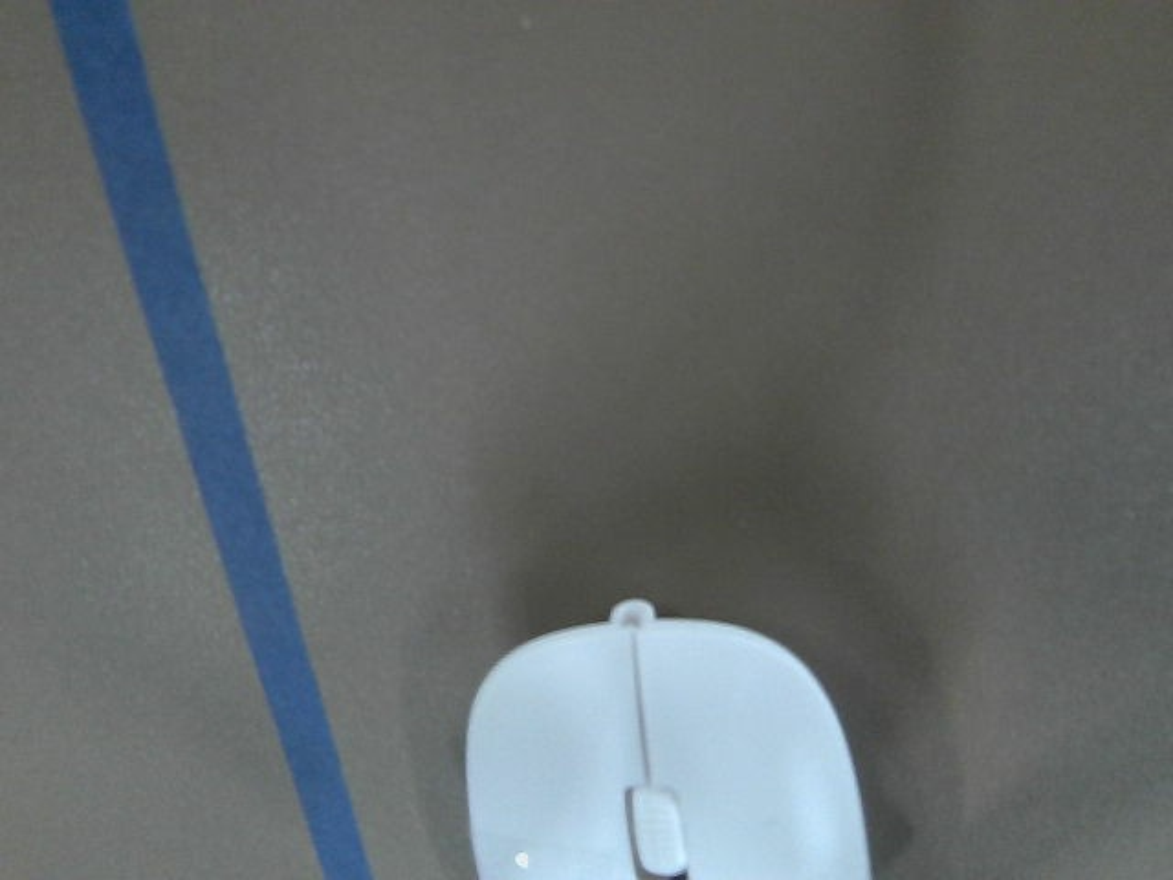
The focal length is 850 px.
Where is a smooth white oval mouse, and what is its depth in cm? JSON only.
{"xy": [646, 747], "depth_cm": 12.4}
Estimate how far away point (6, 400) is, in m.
0.13
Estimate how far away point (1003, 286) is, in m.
0.10
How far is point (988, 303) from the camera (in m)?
0.11
